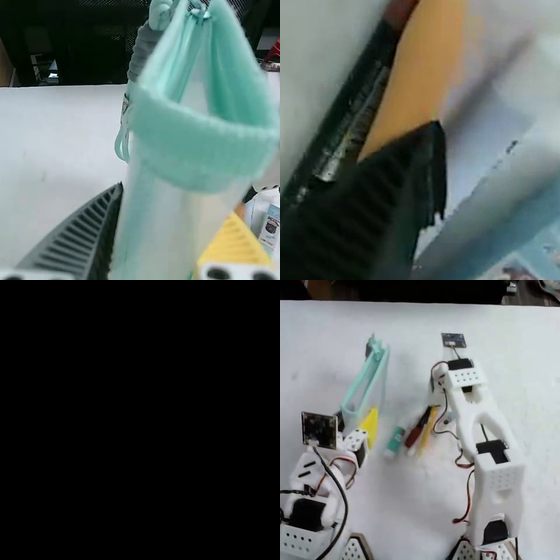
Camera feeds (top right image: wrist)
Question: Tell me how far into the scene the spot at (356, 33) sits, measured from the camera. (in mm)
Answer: 136

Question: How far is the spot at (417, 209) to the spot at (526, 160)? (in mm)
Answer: 31

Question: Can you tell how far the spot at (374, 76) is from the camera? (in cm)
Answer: 13.8

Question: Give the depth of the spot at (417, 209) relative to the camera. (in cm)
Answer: 12.3

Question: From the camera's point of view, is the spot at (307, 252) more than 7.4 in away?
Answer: no

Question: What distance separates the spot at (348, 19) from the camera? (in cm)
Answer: 13.5

